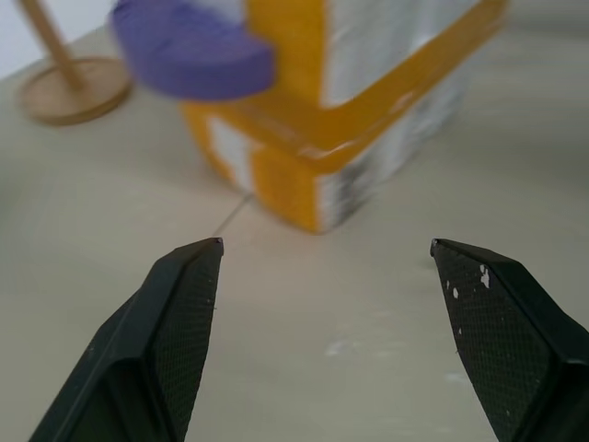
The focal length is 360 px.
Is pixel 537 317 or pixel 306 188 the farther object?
pixel 306 188

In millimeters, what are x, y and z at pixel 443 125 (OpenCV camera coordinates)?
(145, -94, 352)

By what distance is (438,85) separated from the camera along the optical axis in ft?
0.904

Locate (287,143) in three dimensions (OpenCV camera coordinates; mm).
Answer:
(-4, -49, 228)

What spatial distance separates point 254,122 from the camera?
236 mm

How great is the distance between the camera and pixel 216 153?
0.303 metres

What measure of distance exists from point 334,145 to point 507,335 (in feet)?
0.533

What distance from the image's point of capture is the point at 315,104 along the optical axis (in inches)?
7.62

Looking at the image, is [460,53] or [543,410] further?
[460,53]

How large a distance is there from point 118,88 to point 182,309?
423 mm

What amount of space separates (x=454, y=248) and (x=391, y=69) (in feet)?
0.516

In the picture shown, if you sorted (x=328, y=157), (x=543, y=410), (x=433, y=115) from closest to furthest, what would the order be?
(x=543, y=410) → (x=328, y=157) → (x=433, y=115)

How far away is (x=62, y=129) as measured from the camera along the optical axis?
387mm

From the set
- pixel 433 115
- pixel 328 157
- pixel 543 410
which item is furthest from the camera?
pixel 433 115

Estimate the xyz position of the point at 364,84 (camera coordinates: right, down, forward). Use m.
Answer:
(0.039, -0.077, 0.202)

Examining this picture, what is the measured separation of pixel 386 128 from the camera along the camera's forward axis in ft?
0.831

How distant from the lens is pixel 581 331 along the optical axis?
2.38 inches

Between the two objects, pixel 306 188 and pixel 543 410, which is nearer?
pixel 543 410

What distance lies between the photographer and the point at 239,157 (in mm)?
278

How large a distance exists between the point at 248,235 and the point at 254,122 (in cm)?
9.2

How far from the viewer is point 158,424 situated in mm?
63

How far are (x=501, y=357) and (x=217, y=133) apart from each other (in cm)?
24.8

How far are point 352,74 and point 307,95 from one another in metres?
0.025
